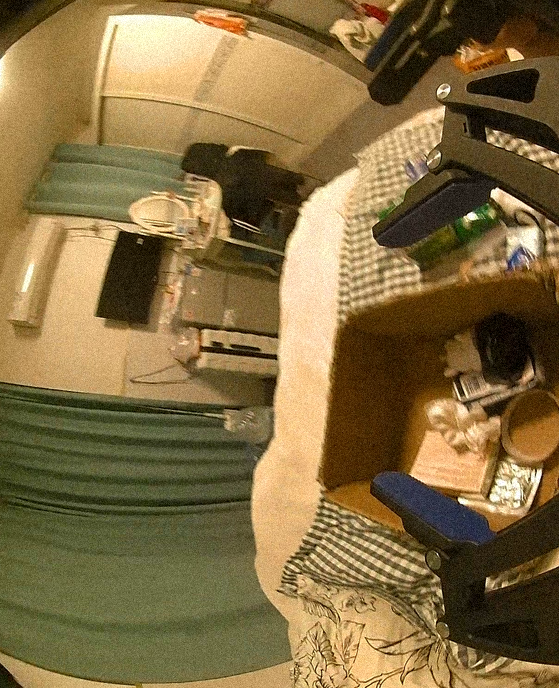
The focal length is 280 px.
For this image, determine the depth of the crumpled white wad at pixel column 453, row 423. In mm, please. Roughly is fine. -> 252 mm
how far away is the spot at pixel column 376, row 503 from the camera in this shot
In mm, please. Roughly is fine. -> 268 mm
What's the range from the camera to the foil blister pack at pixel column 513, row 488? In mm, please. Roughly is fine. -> 194 mm
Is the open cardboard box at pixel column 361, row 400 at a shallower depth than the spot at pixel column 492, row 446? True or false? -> false
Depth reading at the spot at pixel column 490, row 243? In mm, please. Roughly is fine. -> 289 mm
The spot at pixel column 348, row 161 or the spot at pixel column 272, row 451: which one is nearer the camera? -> the spot at pixel column 272, row 451
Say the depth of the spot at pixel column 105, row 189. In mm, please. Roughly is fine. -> 1862 mm
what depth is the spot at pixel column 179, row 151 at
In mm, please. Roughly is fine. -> 2185 mm
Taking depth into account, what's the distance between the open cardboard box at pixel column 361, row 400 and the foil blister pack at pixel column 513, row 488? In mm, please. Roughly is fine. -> 227 mm
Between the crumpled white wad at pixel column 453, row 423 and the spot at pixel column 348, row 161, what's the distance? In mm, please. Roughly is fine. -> 2009 mm
